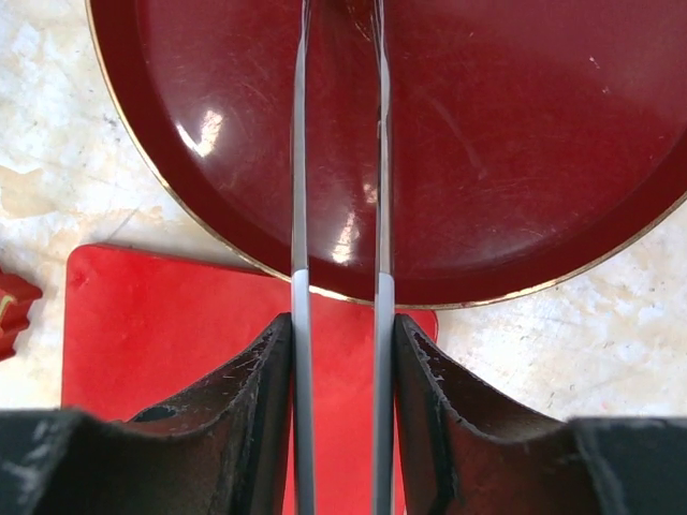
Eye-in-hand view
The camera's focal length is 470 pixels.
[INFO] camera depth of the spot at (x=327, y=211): 23cm
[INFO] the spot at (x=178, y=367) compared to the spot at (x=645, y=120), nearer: The spot at (x=645, y=120)
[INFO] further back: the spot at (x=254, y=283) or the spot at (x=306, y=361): The spot at (x=254, y=283)
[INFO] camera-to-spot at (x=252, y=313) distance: 24cm
